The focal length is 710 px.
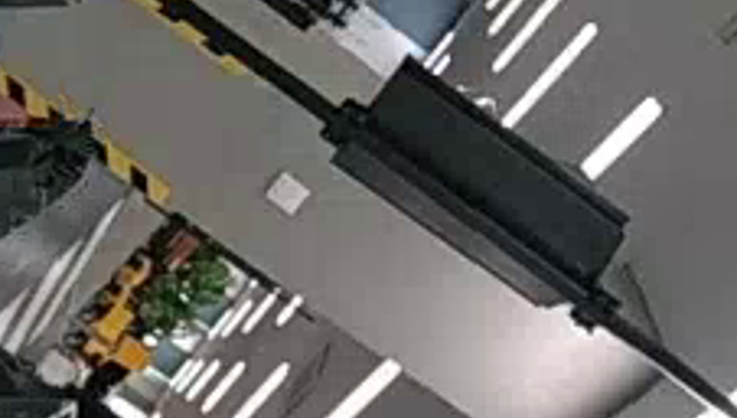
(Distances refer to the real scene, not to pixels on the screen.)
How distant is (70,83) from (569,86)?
4.132m

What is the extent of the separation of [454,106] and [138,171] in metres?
1.334

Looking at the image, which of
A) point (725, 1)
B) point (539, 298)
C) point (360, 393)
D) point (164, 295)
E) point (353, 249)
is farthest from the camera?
point (164, 295)

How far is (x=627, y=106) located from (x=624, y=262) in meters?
1.437

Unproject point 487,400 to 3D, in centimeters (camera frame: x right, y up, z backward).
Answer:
(45.3, -73.4, -274.2)

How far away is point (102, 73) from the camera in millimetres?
2380

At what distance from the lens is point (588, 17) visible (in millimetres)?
6288

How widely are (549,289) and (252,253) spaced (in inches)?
47.69

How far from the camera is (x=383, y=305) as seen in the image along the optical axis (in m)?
2.629

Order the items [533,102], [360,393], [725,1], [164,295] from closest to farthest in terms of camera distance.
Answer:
[725,1]
[360,393]
[533,102]
[164,295]

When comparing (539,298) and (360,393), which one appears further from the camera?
(360,393)

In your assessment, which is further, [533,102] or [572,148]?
[533,102]

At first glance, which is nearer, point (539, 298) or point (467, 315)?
point (539, 298)

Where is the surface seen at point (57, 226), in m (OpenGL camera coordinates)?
(-2.422, -0.141, -5.363)

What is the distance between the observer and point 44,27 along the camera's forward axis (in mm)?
2332

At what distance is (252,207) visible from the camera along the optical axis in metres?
2.528

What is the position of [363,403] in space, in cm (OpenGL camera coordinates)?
(-4.1, -137.1, -499.7)

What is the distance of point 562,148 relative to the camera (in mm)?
4895

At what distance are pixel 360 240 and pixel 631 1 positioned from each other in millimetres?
4056

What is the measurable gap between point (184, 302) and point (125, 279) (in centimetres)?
89.9

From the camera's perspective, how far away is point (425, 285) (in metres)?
2.576

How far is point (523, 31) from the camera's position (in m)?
7.973

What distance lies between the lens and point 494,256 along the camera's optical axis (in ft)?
5.778
